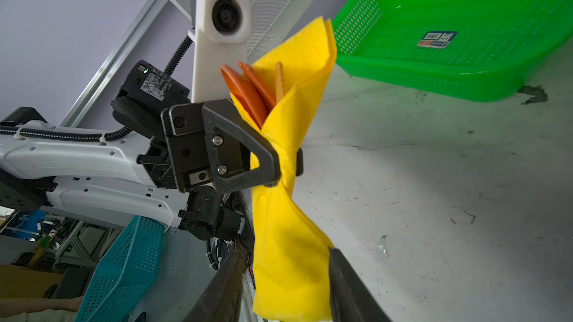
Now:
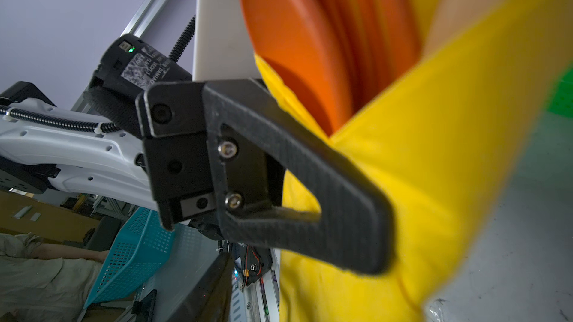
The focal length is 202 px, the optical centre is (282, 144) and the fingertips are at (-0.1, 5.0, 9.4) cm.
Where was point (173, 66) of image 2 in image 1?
[173, 81]
